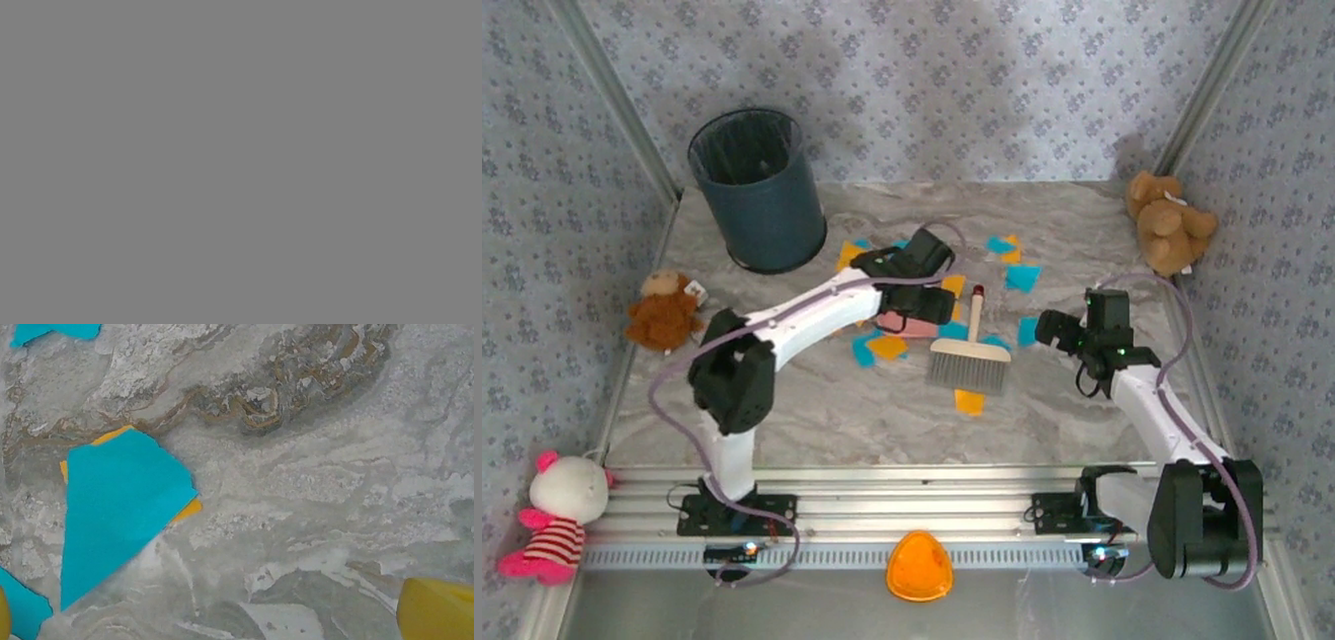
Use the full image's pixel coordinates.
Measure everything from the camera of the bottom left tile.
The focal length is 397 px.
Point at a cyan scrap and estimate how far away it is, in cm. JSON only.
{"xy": [119, 505], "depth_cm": 19.3}
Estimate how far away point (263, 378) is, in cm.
19.4
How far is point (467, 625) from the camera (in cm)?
7.2
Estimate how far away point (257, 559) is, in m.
0.175
